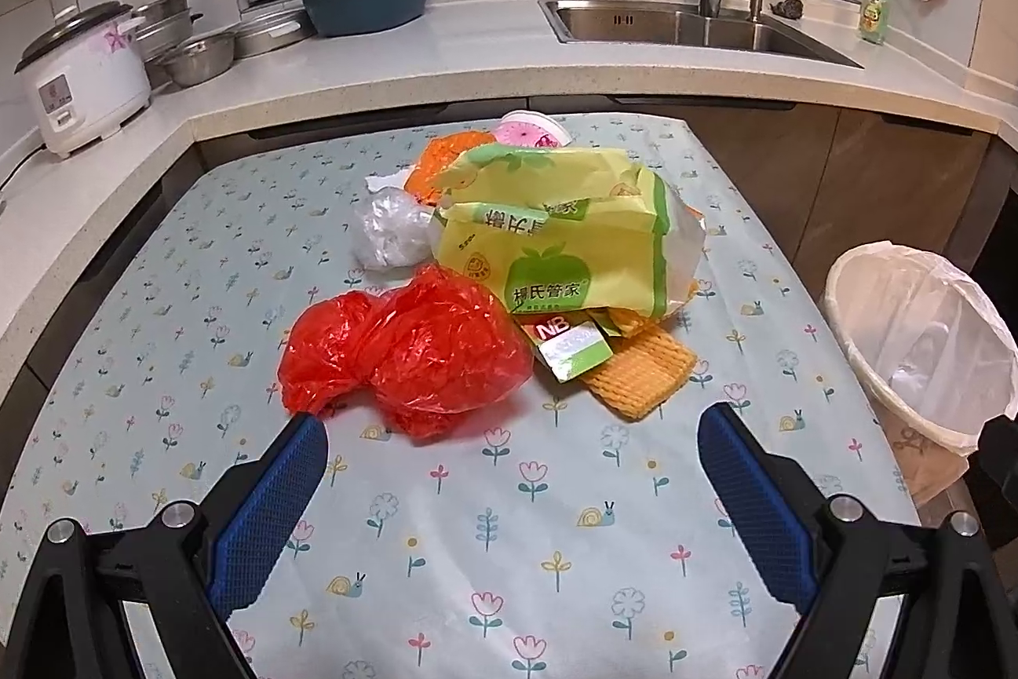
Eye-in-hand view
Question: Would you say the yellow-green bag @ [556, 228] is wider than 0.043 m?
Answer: yes

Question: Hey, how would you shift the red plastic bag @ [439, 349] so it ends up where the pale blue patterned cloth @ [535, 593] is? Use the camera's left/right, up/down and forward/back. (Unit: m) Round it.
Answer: right by 0.05 m, down by 0.12 m and back by 0.05 m

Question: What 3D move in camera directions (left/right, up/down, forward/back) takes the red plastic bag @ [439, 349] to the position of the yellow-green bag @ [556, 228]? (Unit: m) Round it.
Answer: right by 0.06 m, up by 0.06 m and forward by 0.02 m

